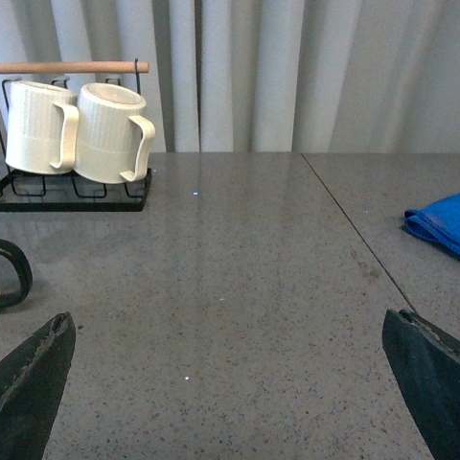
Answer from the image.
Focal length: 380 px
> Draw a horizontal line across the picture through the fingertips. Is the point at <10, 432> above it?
No.
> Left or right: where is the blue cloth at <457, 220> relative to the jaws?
Looks like right.
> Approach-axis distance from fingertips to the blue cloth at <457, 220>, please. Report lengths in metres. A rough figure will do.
Something like 0.30 m.
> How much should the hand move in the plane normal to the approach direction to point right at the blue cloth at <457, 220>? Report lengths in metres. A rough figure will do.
It's 0.30 m to the right and 0.13 m down.
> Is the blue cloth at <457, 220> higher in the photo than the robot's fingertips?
Yes.
